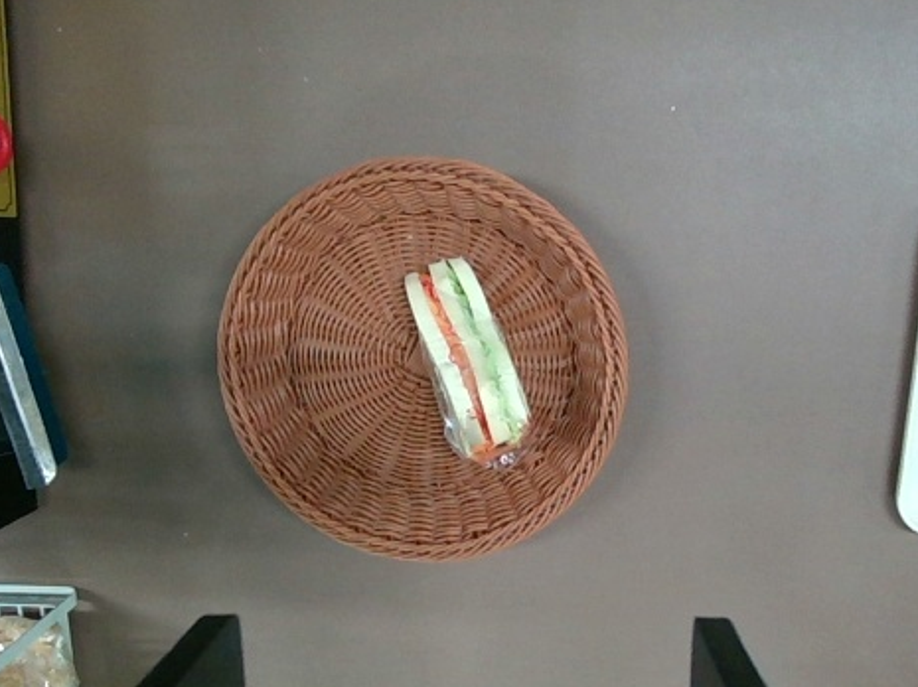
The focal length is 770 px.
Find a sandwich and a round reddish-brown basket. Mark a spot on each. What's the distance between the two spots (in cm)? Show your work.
Sandwich: pixel (466, 362), depth ~ 50.2 cm
Round reddish-brown basket: pixel (318, 403), depth ~ 59.8 cm
Offset in the image plane ~ 12.7 cm
Depth offset = 59.8 - 50.2 = 9.6 cm
Total distance = sqrt(offset in the image plane**2 + depth offset**2) = sqrt(12.7**2 + 9.6**2) = 15.9 cm
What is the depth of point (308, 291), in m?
0.578
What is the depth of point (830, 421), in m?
0.599
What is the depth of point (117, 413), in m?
0.616
